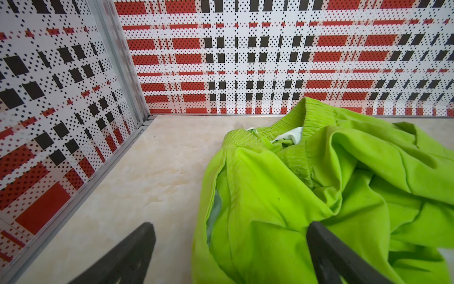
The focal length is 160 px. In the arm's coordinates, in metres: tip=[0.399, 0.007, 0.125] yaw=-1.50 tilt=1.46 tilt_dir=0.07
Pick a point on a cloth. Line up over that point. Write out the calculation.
Cloth: pixel (319, 184)
Where the gripper would land: (231, 276)
Gap right in the image ≈ 0.094 m
Gap up in the image ≈ 0.063 m
Image right, in the arm's axes = (cos(yaw), sin(yaw)) = (cos(-1.50), sin(-1.50)) = (0.071, -0.997)
Image up, in the arm's axes = (-sin(yaw), cos(yaw)) = (0.997, 0.071)
Move = gap right × image right + gap up × image up = 0.094 × (0.071, -0.997) + 0.063 × (0.997, 0.071) = (0.069, -0.089) m
New position = tip + move = (0.399, 0.007) + (0.069, -0.089) = (0.468, -0.082) m
Length of the move = √(0.069² + (-0.089)²) = 0.113 m
Lined up already (within 0.02 m)? 0.113 ≥ 0.02, so no
